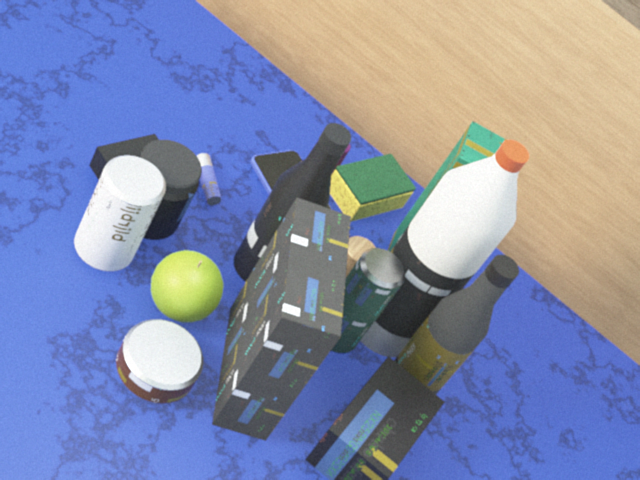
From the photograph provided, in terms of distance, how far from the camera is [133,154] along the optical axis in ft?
5.02

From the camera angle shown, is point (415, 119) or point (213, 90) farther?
point (415, 119)

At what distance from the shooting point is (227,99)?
1.70 metres

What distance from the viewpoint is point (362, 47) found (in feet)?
6.37

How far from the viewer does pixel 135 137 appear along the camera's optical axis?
1.59 meters

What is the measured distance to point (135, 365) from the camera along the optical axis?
1351 mm

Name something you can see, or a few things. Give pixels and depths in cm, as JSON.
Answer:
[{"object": "can", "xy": [119, 213], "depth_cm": 137.9}, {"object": "battery", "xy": [209, 181], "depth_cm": 157.2}]

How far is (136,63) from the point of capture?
1.67 metres

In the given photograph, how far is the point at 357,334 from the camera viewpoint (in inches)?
58.36

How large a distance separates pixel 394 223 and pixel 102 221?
0.42m

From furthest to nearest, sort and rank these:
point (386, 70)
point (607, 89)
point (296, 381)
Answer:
1. point (386, 70)
2. point (607, 89)
3. point (296, 381)

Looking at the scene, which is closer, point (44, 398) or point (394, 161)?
point (44, 398)

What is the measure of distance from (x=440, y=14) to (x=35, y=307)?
2.442 ft

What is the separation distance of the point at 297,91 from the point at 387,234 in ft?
0.78

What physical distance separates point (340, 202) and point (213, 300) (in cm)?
28.9

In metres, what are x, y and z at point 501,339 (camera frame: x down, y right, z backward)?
(0.119, 0.218, -1.627)

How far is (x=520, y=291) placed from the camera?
5.551 feet

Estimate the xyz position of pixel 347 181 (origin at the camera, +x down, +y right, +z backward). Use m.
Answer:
(-0.070, 0.033, -1.632)
